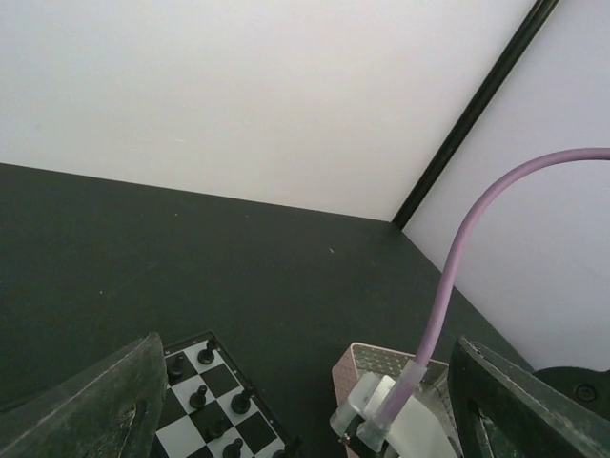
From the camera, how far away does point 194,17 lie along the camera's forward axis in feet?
1.772

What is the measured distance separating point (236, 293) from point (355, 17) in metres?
0.505

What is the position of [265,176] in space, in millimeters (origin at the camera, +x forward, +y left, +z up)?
(766, 84, 114)

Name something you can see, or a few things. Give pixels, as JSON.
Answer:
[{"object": "purple cable", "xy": [456, 257]}]

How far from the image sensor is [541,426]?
2.31 inches

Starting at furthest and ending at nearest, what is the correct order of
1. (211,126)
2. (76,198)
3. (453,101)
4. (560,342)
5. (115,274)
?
(453,101) → (560,342) → (211,126) → (76,198) → (115,274)

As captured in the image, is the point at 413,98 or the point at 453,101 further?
the point at 453,101

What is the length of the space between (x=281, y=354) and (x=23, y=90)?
0.500 metres

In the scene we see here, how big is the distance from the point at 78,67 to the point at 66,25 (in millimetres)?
52

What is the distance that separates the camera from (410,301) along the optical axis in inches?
28.07

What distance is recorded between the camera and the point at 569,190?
71.9 centimetres

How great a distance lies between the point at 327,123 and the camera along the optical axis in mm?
753

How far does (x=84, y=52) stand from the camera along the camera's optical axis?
51.0 cm

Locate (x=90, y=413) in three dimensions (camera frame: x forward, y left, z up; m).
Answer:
(0.064, 0.038, -0.032)

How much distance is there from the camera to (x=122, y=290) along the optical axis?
43.9 cm

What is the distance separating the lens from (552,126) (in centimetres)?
75.3

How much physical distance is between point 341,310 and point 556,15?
75.5 cm

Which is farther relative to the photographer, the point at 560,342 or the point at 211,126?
the point at 560,342
